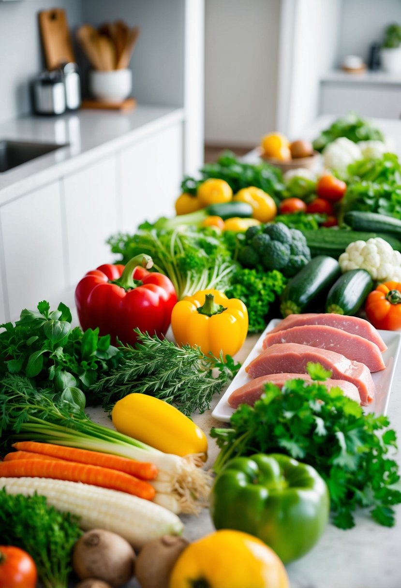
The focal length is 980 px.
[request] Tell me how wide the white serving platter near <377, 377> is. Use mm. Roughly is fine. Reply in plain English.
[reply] Roughly 171 mm.
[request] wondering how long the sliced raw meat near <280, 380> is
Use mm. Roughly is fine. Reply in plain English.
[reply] Probably 114 mm.
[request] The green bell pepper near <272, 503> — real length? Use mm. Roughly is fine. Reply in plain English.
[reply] About 90 mm.
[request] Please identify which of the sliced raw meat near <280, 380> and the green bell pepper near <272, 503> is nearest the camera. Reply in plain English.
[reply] The green bell pepper, I think.
